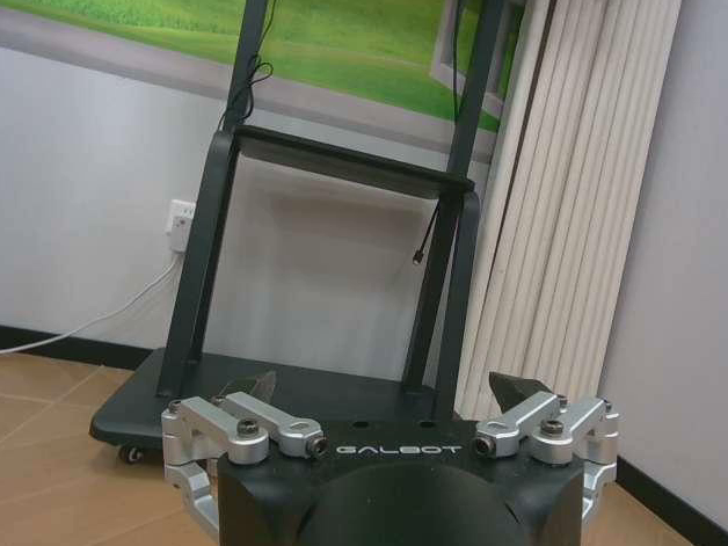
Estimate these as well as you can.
### Find the distance between the spot at (x=283, y=203) and the camera. Report lengths in mm. No need to be exact.
About 1111 mm

### Quick one: depth of the spot at (x=211, y=300), in mm? No need to be exact.
About 1100 mm

### Find the distance between the black TV stand at (x=330, y=284) and the camera. Report lengths in mm. No need to be exact.
About 1145 mm

### Range to the spot at (x=576, y=65), in mm? No need to be exact.
About 1046 mm

### What's the distance to the spot at (x=583, y=51) from the camera position, in mm? No need to be exact.
About 1046 mm

